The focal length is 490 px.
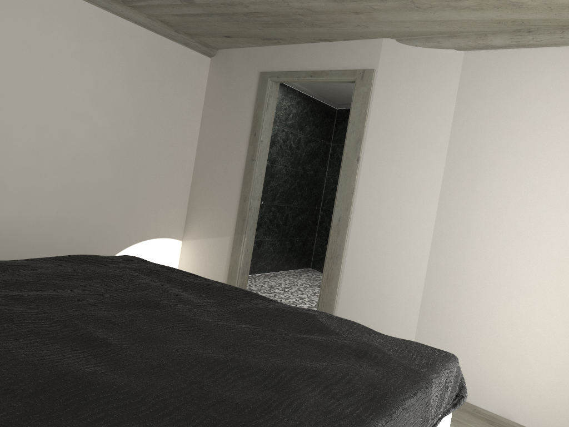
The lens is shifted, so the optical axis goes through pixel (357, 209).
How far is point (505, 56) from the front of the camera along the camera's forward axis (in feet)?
12.1

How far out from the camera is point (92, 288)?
222 centimetres

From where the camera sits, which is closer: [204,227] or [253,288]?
[204,227]

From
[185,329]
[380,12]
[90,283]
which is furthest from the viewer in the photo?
[380,12]

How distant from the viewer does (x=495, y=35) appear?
3.64 m

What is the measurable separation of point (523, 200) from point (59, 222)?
402cm

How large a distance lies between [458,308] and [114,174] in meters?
3.54

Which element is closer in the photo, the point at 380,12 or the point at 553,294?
the point at 553,294

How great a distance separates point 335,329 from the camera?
2.25m

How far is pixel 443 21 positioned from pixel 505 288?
2.03 m

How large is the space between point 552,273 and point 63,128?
13.9 feet

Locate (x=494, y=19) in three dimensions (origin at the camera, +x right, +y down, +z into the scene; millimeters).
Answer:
(969, -1342, 3428)

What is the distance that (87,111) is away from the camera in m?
4.47

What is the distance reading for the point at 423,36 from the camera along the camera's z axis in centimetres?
400

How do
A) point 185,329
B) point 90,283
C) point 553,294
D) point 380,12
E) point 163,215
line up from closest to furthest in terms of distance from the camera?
point 185,329
point 90,283
point 553,294
point 380,12
point 163,215

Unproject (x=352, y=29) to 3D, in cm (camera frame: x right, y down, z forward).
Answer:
(-4, -154, 415)

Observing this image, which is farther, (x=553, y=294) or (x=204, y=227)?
(x=204, y=227)

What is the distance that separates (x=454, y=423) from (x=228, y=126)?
3.81 meters

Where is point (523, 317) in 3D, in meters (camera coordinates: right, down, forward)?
(1.19, 0.77, 3.48)

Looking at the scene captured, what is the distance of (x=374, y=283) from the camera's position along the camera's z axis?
4.16 meters

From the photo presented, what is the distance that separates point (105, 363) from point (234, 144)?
13.3 feet

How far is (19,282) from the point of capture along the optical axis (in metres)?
2.10

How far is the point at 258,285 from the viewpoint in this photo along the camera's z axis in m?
6.43
